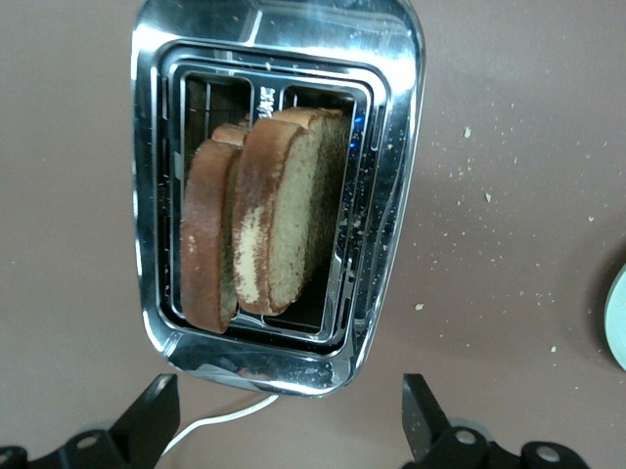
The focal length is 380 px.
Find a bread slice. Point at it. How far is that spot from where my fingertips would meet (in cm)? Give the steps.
Where the fingertips would meet: at (292, 381), depth ≈ 16.4 cm
Bread slice: at (290, 176), depth ≈ 16.9 cm
Ahead = object depth - fingertip depth = 16.9 - 16.4 = 0.5 cm
Right of the fingertips ≈ -0.1 cm
Down from the fingertips ≈ -9.0 cm
Total distance = sqrt(ahead^2 + right^2 + down^2) = sqrt(0.5^2 + (-0.1)^2 + (-9.0)^2) = 9.0 cm
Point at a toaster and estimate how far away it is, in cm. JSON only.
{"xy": [213, 63], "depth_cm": 18.7}
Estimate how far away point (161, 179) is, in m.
0.213
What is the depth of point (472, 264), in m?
0.389
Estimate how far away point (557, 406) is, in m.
0.430
